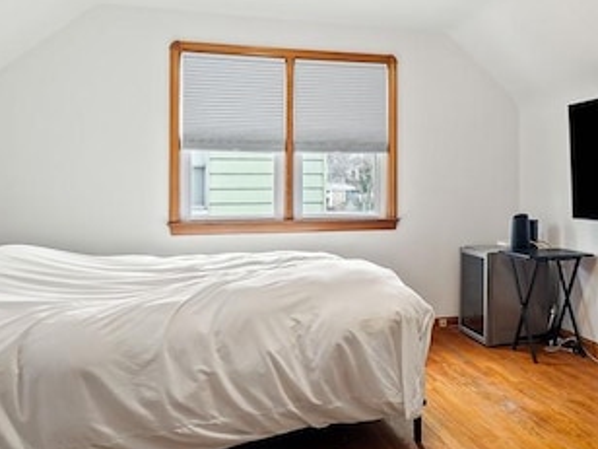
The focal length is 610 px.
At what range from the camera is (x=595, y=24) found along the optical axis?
3358mm

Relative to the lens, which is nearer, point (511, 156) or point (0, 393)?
point (0, 393)

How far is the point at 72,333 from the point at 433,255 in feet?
10.2

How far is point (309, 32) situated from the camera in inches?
180

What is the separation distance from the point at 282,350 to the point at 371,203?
250 centimetres

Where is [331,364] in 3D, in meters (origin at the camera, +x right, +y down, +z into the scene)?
(0.15, 0.57, 2.54)

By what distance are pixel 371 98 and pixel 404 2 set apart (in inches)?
35.5

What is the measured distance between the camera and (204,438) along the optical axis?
245 cm

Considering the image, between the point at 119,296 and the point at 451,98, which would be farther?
the point at 451,98

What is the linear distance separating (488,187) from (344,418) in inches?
113

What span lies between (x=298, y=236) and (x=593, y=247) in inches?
84.8

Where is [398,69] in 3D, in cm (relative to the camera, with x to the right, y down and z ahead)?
(81, -124, 469)

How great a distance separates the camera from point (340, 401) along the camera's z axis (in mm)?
2572

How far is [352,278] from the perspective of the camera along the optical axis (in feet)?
9.11

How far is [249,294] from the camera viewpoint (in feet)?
8.49

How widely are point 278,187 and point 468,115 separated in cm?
167

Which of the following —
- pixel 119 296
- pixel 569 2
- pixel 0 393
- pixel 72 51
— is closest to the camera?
pixel 0 393

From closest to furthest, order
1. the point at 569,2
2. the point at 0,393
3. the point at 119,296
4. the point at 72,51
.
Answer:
the point at 0,393
the point at 119,296
the point at 569,2
the point at 72,51

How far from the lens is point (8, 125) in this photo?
4.25m

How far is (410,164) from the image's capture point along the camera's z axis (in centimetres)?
475

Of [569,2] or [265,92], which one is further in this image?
[265,92]

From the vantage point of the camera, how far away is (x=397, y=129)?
4724 mm

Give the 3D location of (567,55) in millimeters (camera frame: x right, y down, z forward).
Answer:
(1817, -1140, 3824)
